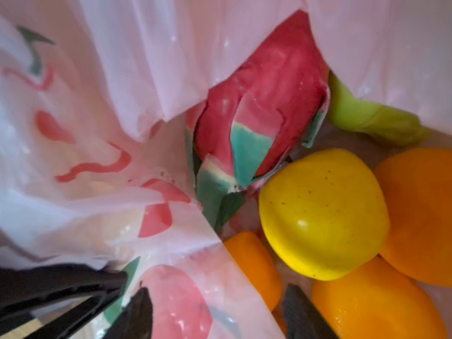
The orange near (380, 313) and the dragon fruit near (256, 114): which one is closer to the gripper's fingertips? the dragon fruit
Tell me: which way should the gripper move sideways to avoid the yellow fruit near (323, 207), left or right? left
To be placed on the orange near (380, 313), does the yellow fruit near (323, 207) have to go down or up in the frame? down
